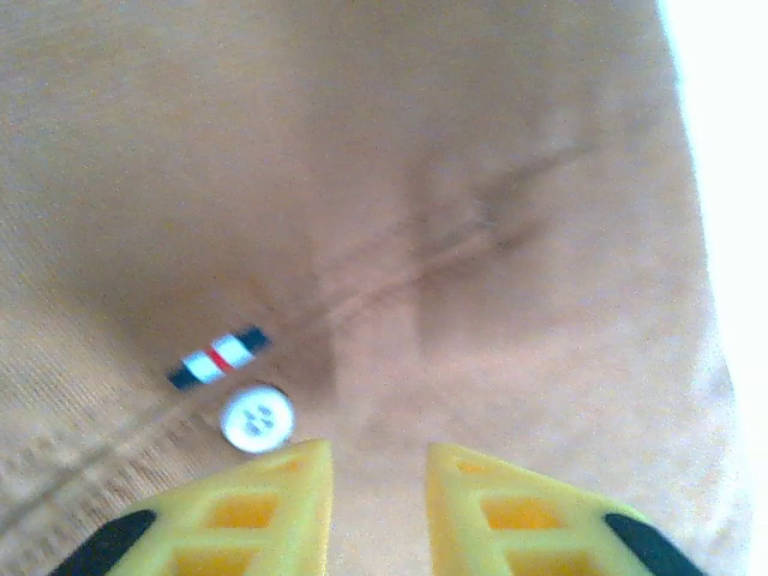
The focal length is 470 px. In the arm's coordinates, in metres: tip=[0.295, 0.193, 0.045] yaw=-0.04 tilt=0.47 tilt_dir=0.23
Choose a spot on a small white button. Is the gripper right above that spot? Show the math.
Small white button: pixel (257, 419)
Spot straight below the gripper: (323, 385)
Error right in the picture: about -0.018 m
Error up in the picture: about -0.004 m
Picture right, in the arm's axes = (cos(yaw), sin(yaw)) = (cos(-0.04), sin(-0.04)) = (0.999, -0.040)
Picture up, in the arm's axes = (-sin(yaw), cos(yaw)) = (0.040, 0.999)
Move = error right * picture right + error up * picture up = -0.018 * (0.999, -0.040) + (-0.004) * (0.040, 0.999) = (-0.018, -0.003) m
Goal = tip + move = (0.295, 0.193) + (-0.018, -0.003) = (0.277, 0.190) m
Length of the move = sqrt((-0.018)^2 + (-0.003)^2) = 0.018 m
Lined up (within 0.02 m)? 0.018 < 0.02, so yes
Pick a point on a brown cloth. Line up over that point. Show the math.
Brown cloth: pixel (480, 180)
Spot straight below the gripper: (323, 385)
Error right in the picture: about 0.047 m
Error up in the picture: about 0.050 m
Picture right, in the arm's axes = (cos(yaw), sin(yaw)) = (cos(-0.04), sin(-0.04)) = (0.999, -0.040)
Picture up, in the arm's axes = (-sin(yaw), cos(yaw)) = (0.040, 0.999)
Move = error right * picture right + error up * picture up = 0.047 * (0.999, -0.040) + 0.050 * (0.040, 0.999) = (0.049, 0.048) m
Goal = tip + move = (0.295, 0.193) + (0.049, 0.048) = (0.344, 0.241) m
Length of the move = sqrt(0.049^2 + 0.048^2) = 0.069 m
Lined up to begin with (within 0.02 m)? 0.069 >= 0.02, so no
